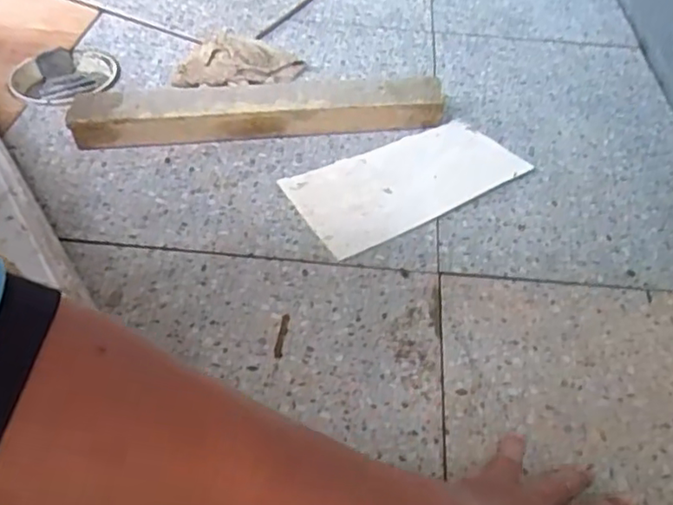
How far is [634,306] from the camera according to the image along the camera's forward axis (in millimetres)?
566

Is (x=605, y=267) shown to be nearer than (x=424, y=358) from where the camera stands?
No

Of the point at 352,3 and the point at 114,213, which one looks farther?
the point at 352,3

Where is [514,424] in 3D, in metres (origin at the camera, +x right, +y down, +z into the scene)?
(0.140, 0.136, 0.480)

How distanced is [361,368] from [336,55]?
522 mm

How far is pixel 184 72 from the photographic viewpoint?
779 millimetres

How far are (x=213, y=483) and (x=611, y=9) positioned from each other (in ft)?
3.550

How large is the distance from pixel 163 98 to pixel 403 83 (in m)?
0.281

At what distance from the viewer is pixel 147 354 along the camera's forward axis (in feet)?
0.852

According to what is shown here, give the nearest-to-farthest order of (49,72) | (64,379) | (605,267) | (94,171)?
(64,379)
(605,267)
(94,171)
(49,72)

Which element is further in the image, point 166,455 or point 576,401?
point 576,401

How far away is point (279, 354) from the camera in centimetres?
52.2

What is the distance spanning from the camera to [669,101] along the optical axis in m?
0.845

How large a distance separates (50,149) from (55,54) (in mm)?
205

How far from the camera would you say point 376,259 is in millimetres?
597

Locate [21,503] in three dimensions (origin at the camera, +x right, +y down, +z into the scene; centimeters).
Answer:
(-11.9, 9.5, 23.9)

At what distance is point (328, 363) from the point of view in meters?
0.515

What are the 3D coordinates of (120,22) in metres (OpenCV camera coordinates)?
(-0.311, -0.332, 0.903)

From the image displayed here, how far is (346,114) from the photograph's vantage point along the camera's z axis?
721 millimetres

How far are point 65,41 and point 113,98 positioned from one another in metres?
0.220

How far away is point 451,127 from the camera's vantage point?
0.750m

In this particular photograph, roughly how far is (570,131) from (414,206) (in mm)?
265

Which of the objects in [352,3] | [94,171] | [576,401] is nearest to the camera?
[576,401]
